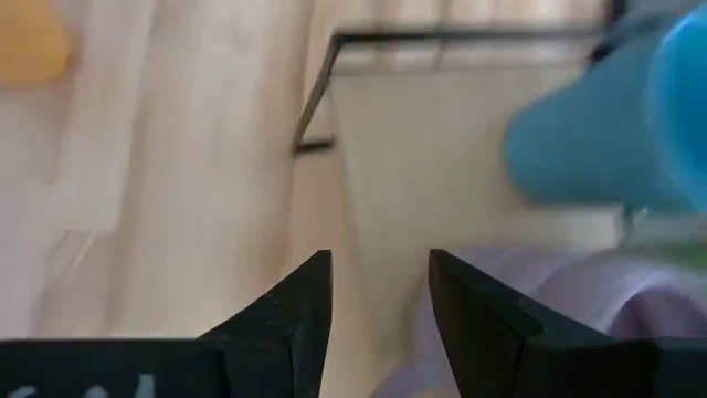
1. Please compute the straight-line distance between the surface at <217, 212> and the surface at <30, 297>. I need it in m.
Roughly 0.150 metres.
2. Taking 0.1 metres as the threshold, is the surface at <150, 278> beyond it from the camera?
Yes.
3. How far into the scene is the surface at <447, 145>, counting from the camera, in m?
Roughly 0.219 metres.
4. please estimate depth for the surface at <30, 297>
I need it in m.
Roughly 0.272 metres.
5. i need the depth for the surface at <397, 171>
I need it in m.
Roughly 0.209 metres.
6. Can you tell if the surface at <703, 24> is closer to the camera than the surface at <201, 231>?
Yes.
